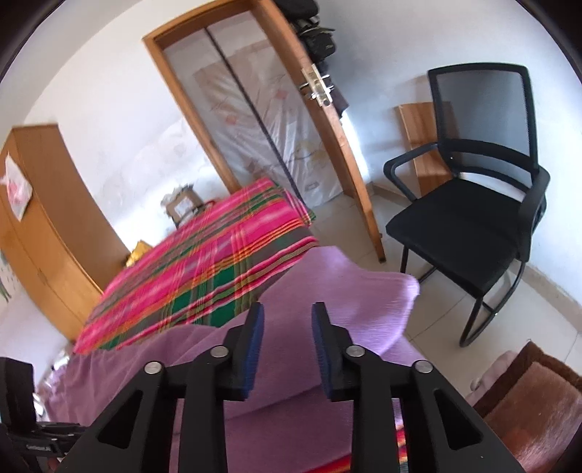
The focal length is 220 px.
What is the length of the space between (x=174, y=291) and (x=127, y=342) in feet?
0.423

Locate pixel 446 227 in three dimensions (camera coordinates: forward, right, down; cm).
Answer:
(57.4, 48.5, -7.0)

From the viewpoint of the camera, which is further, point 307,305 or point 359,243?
point 359,243

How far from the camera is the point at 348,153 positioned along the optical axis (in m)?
0.829

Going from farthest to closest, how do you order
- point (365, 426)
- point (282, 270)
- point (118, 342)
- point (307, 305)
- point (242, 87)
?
point (242, 87)
point (118, 342)
point (282, 270)
point (307, 305)
point (365, 426)

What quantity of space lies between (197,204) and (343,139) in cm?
102.2

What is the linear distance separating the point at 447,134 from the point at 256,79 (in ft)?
4.829

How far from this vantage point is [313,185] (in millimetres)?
1907

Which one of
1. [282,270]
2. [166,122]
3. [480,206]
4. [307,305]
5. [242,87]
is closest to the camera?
[307,305]

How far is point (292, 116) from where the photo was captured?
5.241ft

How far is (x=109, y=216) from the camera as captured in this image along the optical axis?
1.303m

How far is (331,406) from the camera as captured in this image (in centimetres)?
10.5

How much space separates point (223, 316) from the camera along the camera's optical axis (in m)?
0.230

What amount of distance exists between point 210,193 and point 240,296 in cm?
138.9

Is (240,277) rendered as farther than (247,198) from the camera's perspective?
No

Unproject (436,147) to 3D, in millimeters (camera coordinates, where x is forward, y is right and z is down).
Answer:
(666, 563, -397)

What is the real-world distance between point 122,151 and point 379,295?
1.749 metres

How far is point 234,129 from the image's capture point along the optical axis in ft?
5.049

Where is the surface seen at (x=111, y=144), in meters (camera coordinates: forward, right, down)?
(1.082, -1.273, -0.756)

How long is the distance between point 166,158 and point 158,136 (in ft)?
0.560

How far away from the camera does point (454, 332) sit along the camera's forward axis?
0.651m

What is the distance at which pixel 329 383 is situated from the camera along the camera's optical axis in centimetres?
6.7

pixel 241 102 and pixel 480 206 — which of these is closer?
pixel 480 206
